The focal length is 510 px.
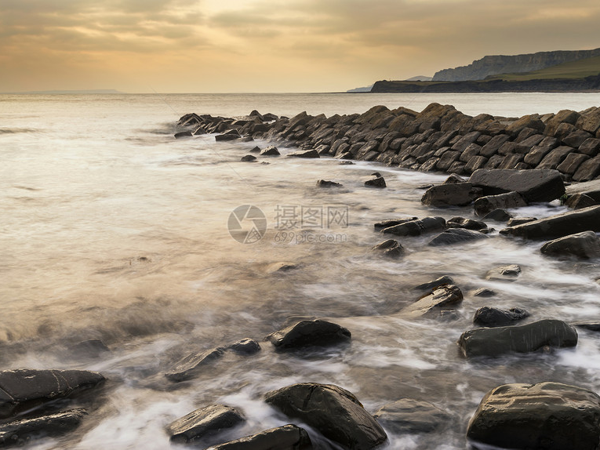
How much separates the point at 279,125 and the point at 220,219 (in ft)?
51.7

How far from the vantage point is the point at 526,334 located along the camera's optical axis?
3777mm

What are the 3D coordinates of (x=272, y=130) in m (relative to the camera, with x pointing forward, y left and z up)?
(23.62, 1.28, 4.38)

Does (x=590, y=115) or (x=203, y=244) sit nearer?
(x=203, y=244)

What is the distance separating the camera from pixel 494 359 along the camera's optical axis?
3.66m

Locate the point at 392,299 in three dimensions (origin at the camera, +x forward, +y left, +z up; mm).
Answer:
(5167, -933, -748)

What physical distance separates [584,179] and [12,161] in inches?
683

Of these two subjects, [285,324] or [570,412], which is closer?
[570,412]

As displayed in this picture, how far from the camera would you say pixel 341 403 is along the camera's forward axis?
111 inches

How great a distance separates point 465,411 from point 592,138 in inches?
387

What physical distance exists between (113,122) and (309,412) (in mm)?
41437

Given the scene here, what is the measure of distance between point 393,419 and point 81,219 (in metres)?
7.25

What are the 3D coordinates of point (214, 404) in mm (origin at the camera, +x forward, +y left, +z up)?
(3085, 519, -1093)

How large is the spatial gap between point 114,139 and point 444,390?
26.1 metres

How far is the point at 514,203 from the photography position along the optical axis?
895cm

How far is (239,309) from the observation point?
4.91 m

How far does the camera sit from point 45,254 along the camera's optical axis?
6.62 m

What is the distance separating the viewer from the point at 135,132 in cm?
3044

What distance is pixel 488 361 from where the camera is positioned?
3.64m

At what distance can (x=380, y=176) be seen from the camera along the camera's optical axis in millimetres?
11990

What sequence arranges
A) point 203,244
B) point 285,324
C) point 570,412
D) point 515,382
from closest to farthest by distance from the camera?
1. point 570,412
2. point 515,382
3. point 285,324
4. point 203,244

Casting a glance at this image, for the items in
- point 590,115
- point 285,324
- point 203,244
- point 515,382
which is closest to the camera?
point 515,382
